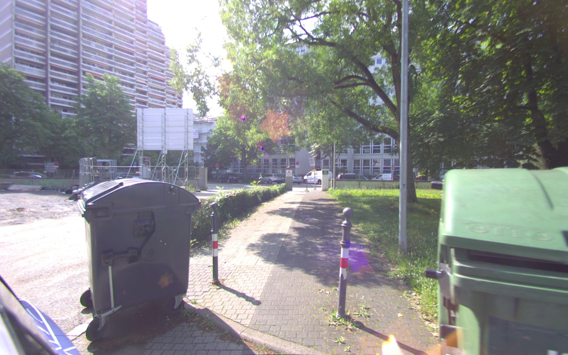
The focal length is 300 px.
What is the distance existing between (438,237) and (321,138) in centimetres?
1289

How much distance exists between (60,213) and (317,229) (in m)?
12.1

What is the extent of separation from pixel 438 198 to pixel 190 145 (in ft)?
65.0

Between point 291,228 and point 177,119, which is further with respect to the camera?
point 177,119

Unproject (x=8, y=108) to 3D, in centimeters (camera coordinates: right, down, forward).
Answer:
(-2796, -682, 3044)

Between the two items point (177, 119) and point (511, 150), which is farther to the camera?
point (177, 119)

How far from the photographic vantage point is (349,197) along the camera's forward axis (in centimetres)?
1987

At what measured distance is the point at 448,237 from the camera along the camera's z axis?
250 inches

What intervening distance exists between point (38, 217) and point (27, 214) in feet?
1.82

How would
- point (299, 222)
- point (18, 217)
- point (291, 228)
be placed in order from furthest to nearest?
point (18, 217) > point (299, 222) > point (291, 228)

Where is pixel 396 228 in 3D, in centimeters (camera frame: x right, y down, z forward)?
(315, 135, 793)

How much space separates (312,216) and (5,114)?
35.7 meters

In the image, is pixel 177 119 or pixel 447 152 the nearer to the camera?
pixel 447 152

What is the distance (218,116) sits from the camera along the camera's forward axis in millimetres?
7227

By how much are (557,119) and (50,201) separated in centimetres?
2768

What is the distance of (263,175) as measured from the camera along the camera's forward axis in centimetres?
6024

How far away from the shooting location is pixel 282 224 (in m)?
8.59

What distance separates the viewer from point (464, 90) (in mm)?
4160

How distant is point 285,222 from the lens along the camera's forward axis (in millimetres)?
9044

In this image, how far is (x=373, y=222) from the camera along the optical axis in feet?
29.6

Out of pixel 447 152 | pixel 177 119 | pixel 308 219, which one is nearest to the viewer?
pixel 308 219

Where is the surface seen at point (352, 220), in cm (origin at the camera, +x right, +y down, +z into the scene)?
(237, 139, 957)

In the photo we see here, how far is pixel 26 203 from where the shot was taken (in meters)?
16.7
